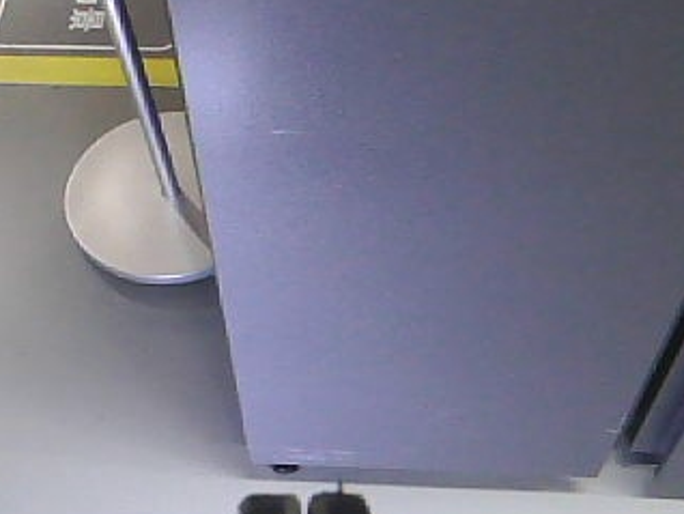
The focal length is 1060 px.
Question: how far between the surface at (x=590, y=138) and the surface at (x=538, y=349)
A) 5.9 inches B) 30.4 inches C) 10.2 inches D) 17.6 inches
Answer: C

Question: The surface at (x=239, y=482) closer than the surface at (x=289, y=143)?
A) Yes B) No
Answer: B

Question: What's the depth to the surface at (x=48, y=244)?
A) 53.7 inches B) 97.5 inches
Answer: A

